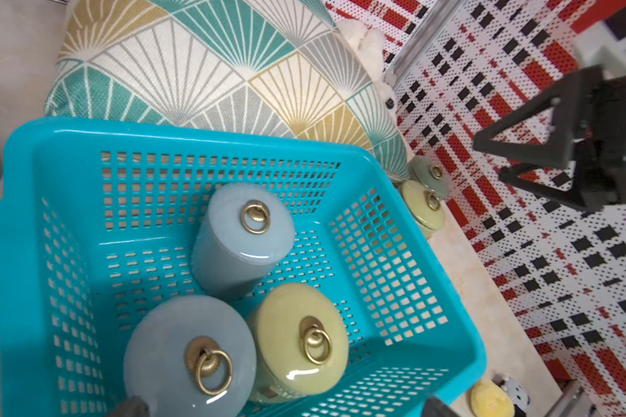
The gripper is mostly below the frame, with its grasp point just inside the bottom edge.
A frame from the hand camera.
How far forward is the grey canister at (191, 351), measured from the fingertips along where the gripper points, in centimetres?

Close to 7 centimetres.

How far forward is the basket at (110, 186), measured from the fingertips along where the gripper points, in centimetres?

Close to 17 centimetres.

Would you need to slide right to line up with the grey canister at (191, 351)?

no

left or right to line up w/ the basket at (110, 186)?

Hmm, left.

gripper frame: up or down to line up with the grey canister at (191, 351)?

Shift down.

